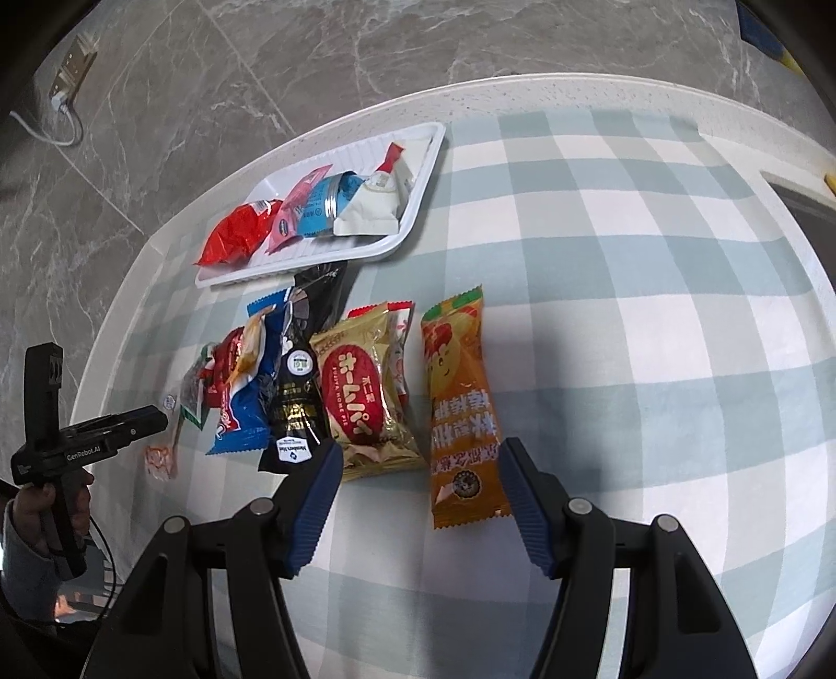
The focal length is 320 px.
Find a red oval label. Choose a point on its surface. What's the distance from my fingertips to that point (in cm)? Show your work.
Where the fingertips would meet: pixel (421, 447), depth ~ 12.9 cm
Red oval label: pixel (352, 395), depth ~ 15.6 cm
Ahead = object depth - fingertip depth = 15.6 - 12.9 = 2.7 cm
Right of the fingertips ~ -3.4 cm
Down from the fingertips ~ -1.9 cm
Straight-line distance = sqrt(ahead**2 + right**2 + down**2) = sqrt(2.7**2 + (-3.4)**2 + (-1.9)**2) = 4.7 cm
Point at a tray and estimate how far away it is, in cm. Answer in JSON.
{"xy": [361, 156], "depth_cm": 31.3}
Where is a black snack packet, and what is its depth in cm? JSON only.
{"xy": [291, 399], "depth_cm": 16.8}
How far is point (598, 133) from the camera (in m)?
0.231
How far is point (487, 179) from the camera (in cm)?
24.1
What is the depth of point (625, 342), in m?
0.148
